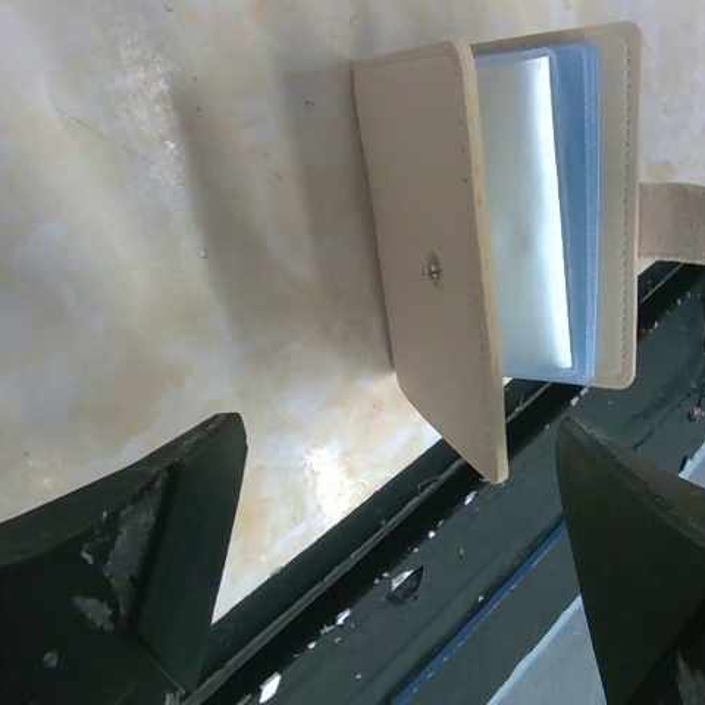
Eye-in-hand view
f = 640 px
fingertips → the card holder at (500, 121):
0.087 m
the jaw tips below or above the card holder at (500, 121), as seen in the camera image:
below
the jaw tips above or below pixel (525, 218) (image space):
below
